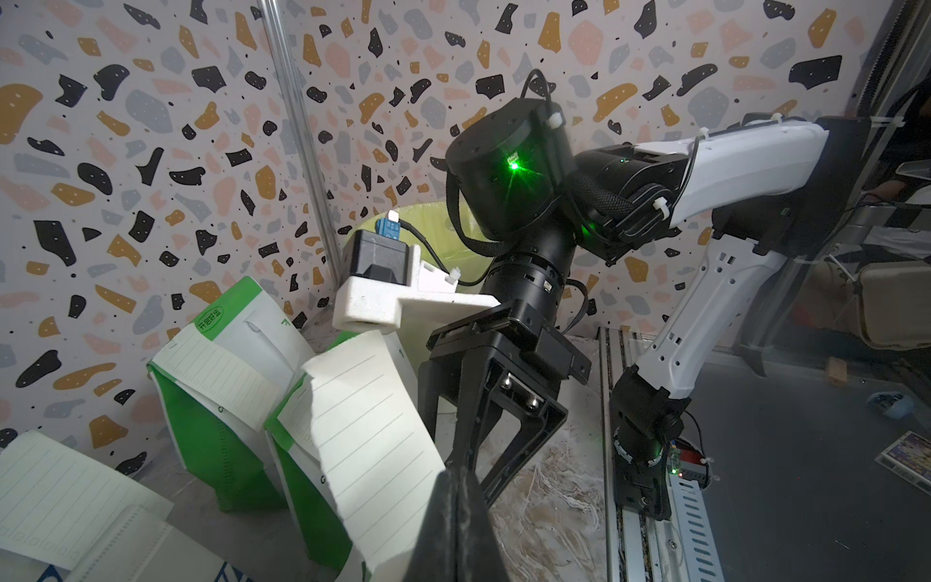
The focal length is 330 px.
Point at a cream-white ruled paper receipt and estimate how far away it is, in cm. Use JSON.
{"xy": [192, 358], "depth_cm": 38.3}
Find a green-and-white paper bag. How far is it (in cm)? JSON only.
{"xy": [260, 346], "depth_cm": 48.1}
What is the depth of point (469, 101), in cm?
65.4
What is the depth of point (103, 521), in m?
0.289
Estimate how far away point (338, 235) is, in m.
0.910
